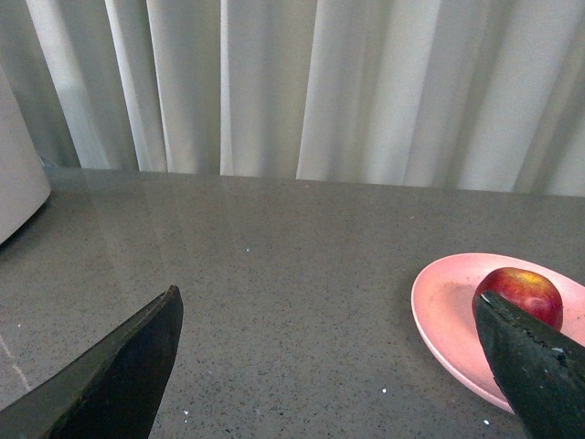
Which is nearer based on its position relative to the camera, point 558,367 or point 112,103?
point 558,367

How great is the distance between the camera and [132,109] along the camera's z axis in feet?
2.24

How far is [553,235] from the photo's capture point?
563mm

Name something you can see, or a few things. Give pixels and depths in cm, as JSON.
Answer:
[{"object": "plate", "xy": [439, 315], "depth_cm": 41.6}, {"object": "apple", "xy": [521, 291], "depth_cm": 34.9}]

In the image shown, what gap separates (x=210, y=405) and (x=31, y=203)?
1.566ft

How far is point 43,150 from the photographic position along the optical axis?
31.01 inches

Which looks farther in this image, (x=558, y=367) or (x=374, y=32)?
(x=374, y=32)

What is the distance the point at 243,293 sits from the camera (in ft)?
1.49

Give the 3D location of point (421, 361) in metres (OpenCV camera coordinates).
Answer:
(0.131, 0.138, 0.366)

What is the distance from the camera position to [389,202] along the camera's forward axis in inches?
26.13

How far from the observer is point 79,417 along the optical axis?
0.198 feet

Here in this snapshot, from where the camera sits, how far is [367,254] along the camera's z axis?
523 mm

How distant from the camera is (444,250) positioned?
53.0 cm

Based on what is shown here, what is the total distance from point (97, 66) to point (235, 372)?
0.62 meters

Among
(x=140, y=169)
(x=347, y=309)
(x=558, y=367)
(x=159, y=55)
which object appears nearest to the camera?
(x=558, y=367)

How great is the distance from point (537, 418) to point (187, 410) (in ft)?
1.02

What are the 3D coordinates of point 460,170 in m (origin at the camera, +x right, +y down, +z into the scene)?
(0.327, -0.105, 0.705)

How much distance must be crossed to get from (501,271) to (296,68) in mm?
463
